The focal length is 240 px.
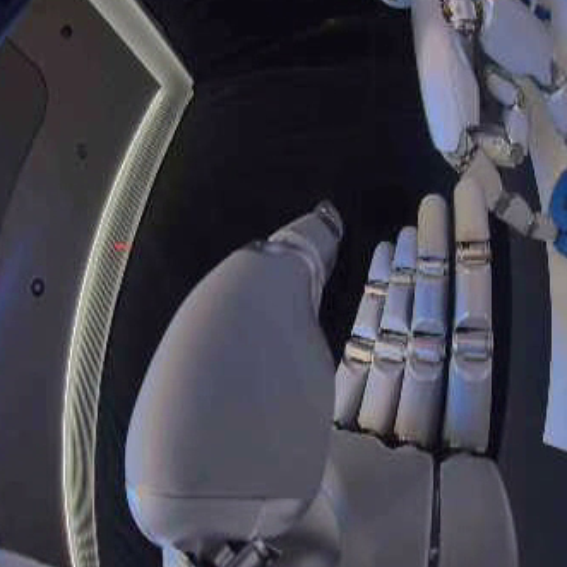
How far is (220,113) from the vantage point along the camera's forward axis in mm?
1148

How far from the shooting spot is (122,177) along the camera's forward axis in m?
1.22

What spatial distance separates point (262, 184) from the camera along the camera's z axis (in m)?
0.84

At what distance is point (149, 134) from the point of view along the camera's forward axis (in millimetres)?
1291

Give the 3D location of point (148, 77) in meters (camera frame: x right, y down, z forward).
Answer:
(-0.971, -1.140, 1.238)

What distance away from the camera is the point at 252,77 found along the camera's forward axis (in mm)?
1117

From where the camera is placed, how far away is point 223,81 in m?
1.27

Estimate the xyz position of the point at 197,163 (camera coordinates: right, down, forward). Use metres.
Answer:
(-0.446, -0.491, 1.093)

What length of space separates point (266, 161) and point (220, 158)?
28.9 cm

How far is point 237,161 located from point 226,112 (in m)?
0.39

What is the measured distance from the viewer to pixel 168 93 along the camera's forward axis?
1337mm

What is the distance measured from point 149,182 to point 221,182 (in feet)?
2.33

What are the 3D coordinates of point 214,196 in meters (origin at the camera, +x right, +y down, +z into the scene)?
(-0.298, -0.300, 0.951)

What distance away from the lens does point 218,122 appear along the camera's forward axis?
1.12 m

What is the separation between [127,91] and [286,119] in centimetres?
118.5

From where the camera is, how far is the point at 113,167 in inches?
46.86
